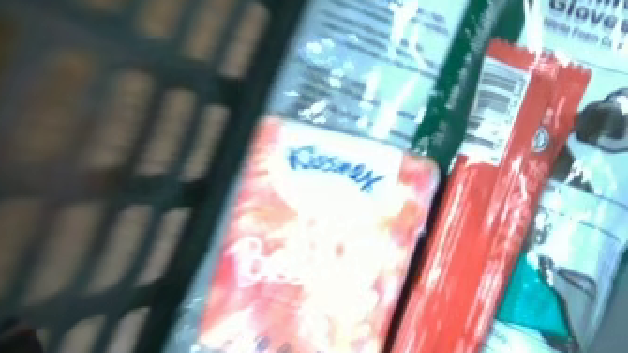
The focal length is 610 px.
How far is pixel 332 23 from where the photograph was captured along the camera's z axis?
0.20 metres

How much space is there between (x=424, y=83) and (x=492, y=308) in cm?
7.1

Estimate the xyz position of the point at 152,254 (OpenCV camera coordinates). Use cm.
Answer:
(-5.0, 2.4, 19.6)

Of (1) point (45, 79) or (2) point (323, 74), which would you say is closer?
(1) point (45, 79)

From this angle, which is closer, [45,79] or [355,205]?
[45,79]

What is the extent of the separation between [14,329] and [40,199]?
0.180 feet

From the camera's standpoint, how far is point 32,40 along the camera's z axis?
0.12 metres

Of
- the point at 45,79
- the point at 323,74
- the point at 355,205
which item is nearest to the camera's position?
the point at 45,79

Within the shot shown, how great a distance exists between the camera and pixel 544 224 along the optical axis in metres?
0.18

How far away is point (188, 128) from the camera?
0.19 metres

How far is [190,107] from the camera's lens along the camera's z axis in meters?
0.18

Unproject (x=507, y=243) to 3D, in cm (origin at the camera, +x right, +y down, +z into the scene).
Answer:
(5.7, 2.0, 17.8)

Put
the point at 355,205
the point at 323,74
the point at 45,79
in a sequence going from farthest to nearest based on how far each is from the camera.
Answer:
the point at 323,74
the point at 355,205
the point at 45,79

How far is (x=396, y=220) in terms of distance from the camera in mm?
174

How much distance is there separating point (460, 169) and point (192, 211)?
0.290 feet

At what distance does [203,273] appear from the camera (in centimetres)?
18.8

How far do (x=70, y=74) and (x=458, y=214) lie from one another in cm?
11.2

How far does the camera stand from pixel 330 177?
6.96 inches

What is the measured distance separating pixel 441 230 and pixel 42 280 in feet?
0.36

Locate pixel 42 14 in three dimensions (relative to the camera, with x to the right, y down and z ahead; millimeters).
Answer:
(-53, -32, 122)

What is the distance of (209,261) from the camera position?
18.7 centimetres

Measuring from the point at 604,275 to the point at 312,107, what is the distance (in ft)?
0.34

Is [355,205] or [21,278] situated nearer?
[21,278]
